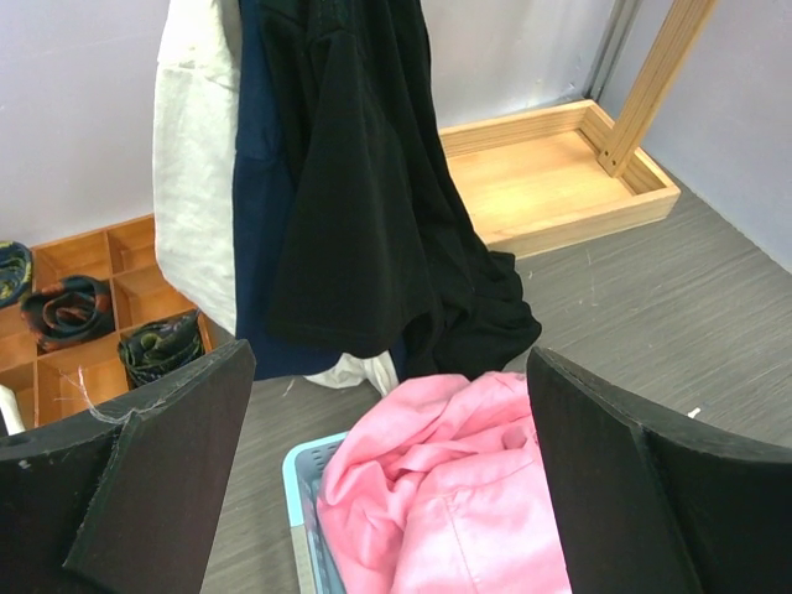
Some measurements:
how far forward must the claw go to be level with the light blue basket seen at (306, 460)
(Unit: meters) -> 0.080 meters forward.
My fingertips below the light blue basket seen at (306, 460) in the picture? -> No.
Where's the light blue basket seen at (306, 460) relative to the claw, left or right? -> Left, that's it.
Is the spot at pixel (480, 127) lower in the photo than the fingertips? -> No.
